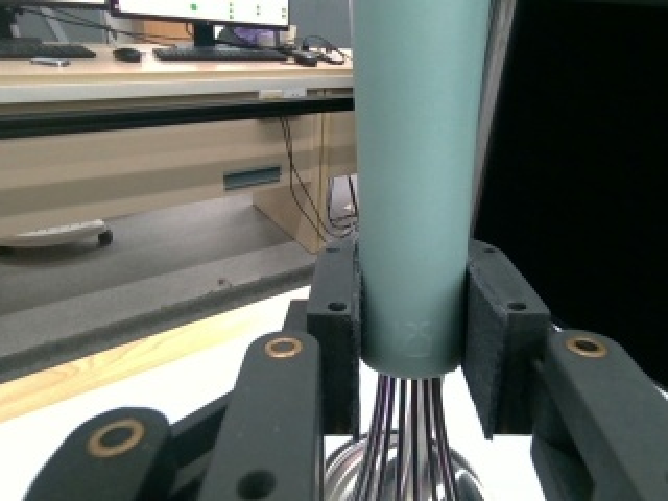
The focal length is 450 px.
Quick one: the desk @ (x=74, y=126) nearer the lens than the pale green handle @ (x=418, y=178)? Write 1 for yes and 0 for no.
0
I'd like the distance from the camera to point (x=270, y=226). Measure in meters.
2.211 meters.
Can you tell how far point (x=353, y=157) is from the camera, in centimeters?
186.3 centimeters.
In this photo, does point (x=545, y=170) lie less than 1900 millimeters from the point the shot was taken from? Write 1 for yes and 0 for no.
1
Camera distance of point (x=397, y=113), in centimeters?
7.9 centimeters.
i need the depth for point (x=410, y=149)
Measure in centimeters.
8.0 centimeters.
